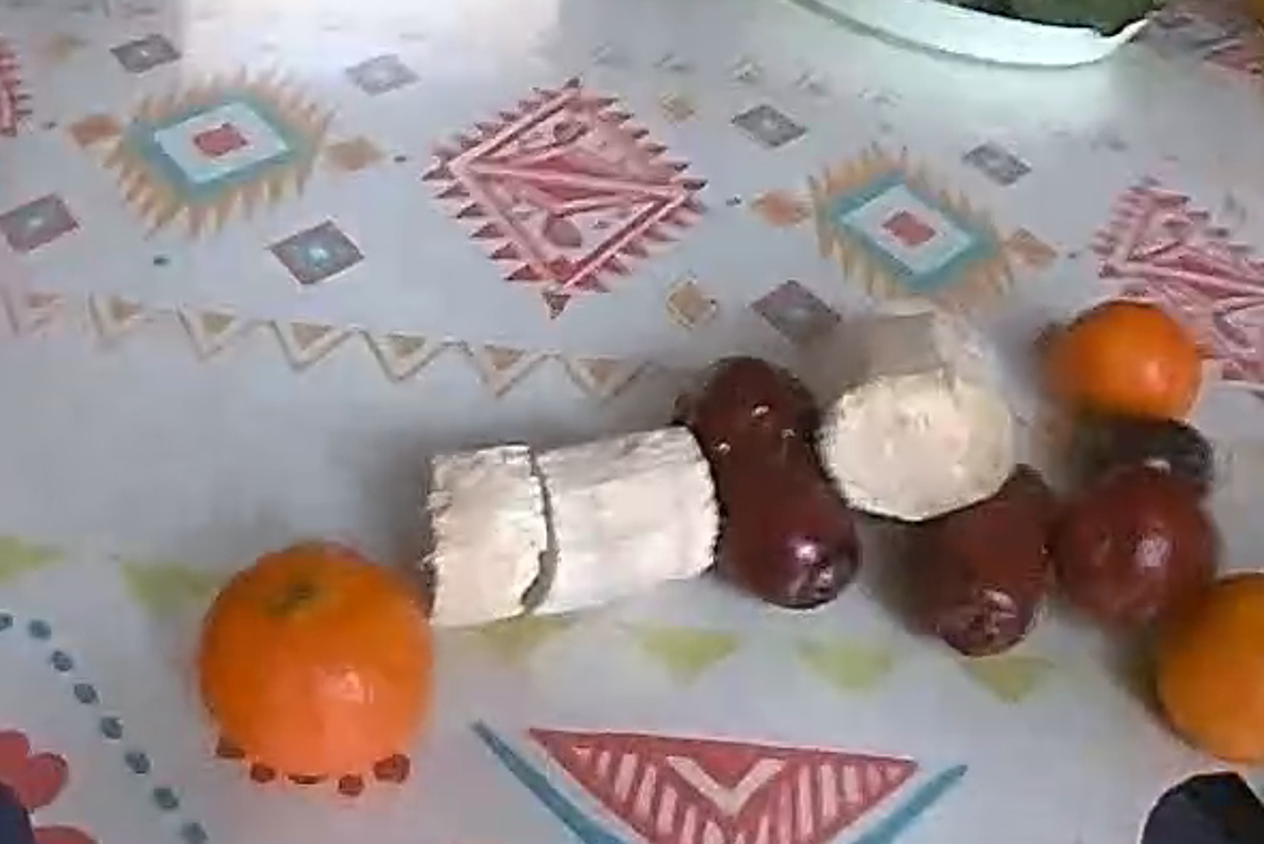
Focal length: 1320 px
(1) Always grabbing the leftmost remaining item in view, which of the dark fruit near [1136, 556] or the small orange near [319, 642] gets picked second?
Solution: the dark fruit
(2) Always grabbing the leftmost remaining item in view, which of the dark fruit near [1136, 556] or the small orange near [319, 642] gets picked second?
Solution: the dark fruit
